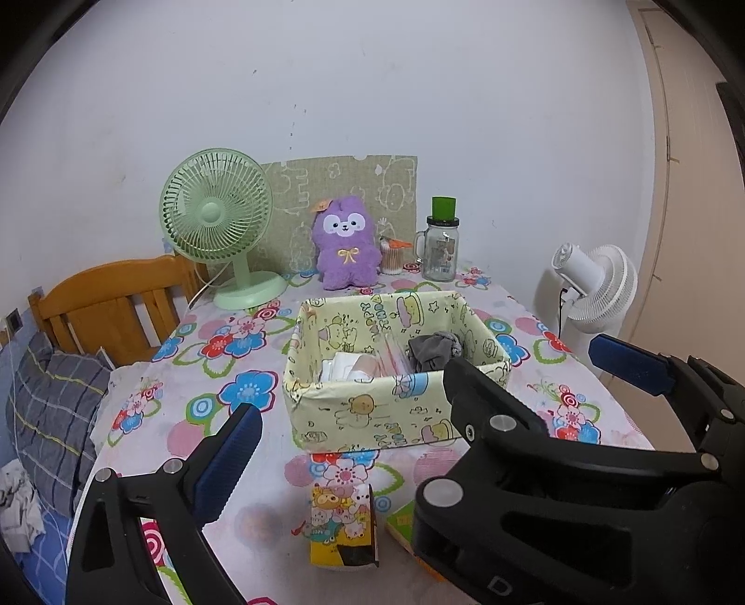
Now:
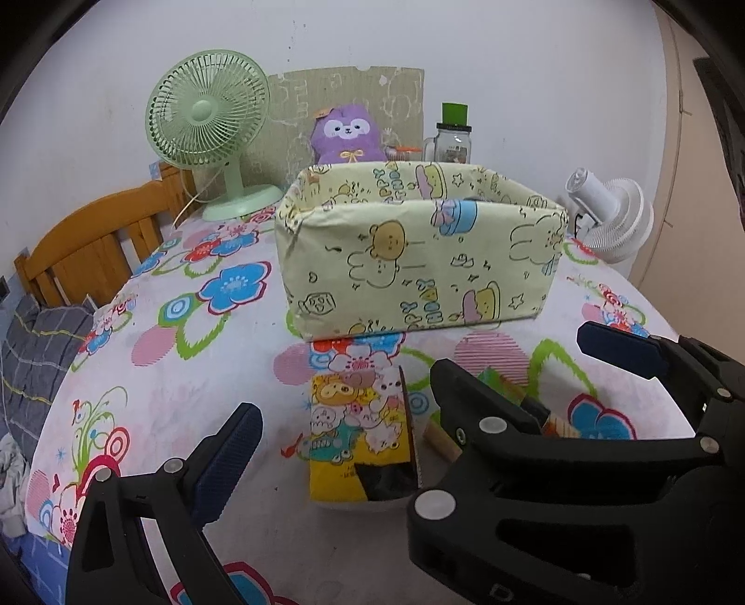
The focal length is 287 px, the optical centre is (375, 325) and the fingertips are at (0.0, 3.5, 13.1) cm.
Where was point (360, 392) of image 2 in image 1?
[342, 500]
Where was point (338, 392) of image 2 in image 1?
[329, 500]
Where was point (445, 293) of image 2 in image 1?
[407, 428]
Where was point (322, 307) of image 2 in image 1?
[318, 438]
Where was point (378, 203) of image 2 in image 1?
[354, 382]
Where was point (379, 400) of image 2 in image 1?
[354, 506]
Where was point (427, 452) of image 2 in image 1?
[385, 537]
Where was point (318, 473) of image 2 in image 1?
[315, 547]
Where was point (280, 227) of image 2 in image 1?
[286, 393]
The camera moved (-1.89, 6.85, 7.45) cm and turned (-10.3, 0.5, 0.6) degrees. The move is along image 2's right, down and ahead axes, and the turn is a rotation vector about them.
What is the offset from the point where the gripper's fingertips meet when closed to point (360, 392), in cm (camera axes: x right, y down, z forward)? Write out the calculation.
Match in image 1: (342, 500)
Lens distortion: too large to triangulate
Depth by eye ≈ 14.5 cm
Right of the camera = (x − centre x) × depth ÷ focal length = (360 − 375) × 14.5 ÷ 287 = -0.8 cm
Down from the camera = (y − centre y) × depth ÷ focal length = (392 − 325) × 14.5 ÷ 287 = 3.4 cm
From the fingertips = (right, down, depth) − fingertips = (-0.8, 3.4, 14.5) − (0.0, 3.5, 13.1) = (-0.8, -0.1, 1.4) cm
If I closed now, would that point be between the fingertips? maybe
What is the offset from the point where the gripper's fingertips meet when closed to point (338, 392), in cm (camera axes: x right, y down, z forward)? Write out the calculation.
Match in image 1: (329, 500)
Lens distortion: too large to triangulate
Depth by eye ≈ 14.4 cm
Right of the camera = (x − centre x) × depth ÷ focal length = (338 − 375) × 14.4 ÷ 287 = -1.9 cm
Down from the camera = (y − centre y) × depth ÷ focal length = (392 − 325) × 14.4 ÷ 287 = 3.4 cm
From the fingertips = (right, down, depth) − fingertips = (-1.9, 3.4, 14.4) − (0.0, 3.5, 13.1) = (-1.9, -0.1, 1.3) cm
If I closed now, would that point be between the fingertips? maybe
